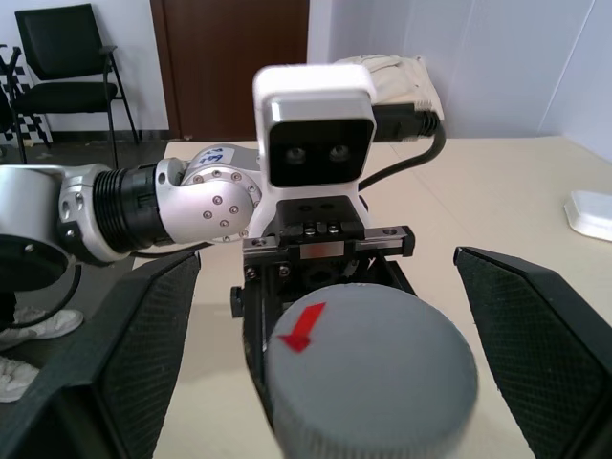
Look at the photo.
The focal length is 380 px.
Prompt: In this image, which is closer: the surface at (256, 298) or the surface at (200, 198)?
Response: The nearer one is the surface at (256, 298).

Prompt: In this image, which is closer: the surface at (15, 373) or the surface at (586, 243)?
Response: The nearer one is the surface at (586, 243).

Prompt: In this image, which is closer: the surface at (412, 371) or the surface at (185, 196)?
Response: The nearer one is the surface at (412, 371).

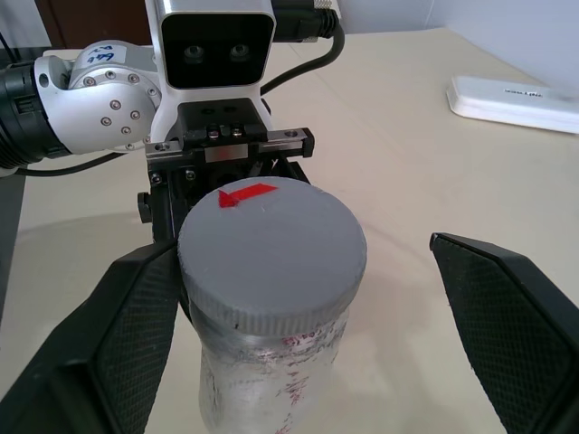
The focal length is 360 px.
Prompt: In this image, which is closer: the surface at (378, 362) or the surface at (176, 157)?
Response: The nearer one is the surface at (176, 157).

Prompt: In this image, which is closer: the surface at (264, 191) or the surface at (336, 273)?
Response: The nearer one is the surface at (336, 273).

